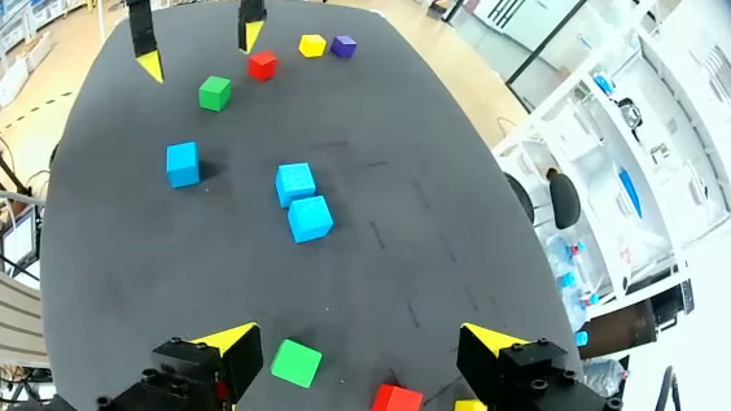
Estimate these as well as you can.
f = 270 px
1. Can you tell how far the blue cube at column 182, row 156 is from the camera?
0.204 metres
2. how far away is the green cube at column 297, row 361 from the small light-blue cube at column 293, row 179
0.156 metres
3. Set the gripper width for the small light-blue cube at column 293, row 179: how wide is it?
0.034 metres
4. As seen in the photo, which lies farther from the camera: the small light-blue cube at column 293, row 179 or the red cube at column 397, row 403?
the small light-blue cube
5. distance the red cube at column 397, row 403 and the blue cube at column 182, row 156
0.288 metres
